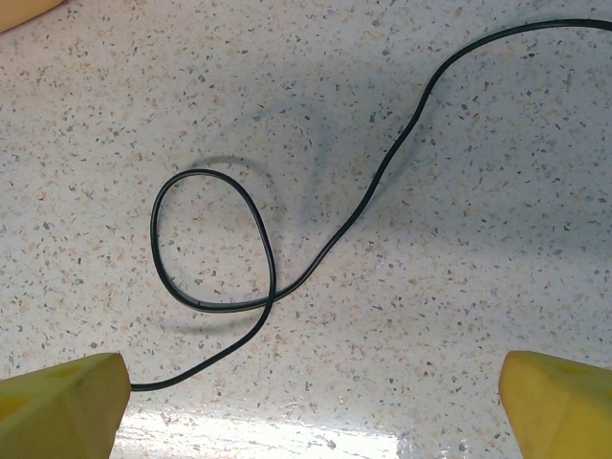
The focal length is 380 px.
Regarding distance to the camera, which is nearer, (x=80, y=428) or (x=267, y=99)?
(x=80, y=428)

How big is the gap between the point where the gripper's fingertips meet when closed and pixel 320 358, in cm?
10.7

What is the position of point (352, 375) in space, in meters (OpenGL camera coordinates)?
(0.023, -0.074, -0.193)

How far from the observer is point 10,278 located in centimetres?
21.6

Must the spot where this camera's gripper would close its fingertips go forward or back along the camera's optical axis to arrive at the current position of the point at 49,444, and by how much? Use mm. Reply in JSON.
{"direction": "back", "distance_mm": 25}

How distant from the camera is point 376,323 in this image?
194 millimetres

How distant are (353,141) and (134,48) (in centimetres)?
13.9

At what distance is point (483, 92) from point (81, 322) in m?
0.253

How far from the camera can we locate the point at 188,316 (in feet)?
0.668

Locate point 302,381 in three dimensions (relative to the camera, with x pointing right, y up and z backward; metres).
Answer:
(-0.002, -0.077, -0.196)

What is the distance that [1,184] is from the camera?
0.719 ft

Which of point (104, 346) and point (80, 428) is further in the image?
point (104, 346)

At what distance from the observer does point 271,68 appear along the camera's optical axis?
206 mm

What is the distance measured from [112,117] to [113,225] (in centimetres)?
6.3

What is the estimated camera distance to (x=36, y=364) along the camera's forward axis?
211 mm

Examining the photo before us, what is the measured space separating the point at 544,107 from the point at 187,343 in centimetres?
22.5

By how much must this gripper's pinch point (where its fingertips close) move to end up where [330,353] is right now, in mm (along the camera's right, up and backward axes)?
(11, -28, -102)

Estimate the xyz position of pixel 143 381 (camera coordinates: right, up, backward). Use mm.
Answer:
(-90, -81, -204)

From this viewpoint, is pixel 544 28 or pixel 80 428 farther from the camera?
pixel 544 28

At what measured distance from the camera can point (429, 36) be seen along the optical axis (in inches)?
7.80

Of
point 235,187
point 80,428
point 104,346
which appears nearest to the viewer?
point 80,428

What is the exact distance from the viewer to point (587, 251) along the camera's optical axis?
0.606ft

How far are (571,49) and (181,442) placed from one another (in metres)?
0.291

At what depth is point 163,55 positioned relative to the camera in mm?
213

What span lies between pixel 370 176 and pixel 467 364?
108 mm

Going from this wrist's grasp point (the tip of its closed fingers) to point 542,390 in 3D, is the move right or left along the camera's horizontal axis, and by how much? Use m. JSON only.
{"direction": "right", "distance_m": 0.048}

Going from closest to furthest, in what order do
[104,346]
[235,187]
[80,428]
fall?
[80,428] < [235,187] < [104,346]
